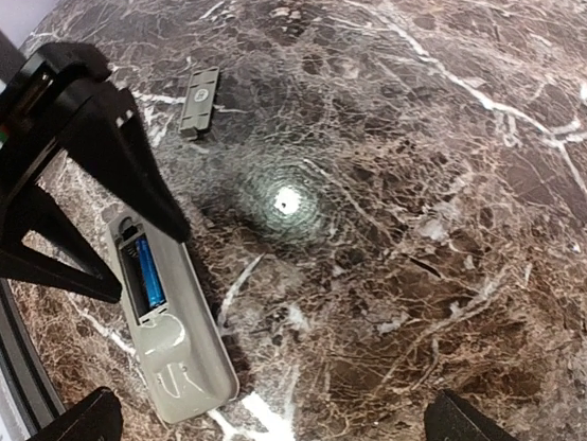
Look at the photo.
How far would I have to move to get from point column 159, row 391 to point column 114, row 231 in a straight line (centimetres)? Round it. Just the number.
10
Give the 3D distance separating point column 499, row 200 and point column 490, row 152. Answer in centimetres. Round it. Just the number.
3
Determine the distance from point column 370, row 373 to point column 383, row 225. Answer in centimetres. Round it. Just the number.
7
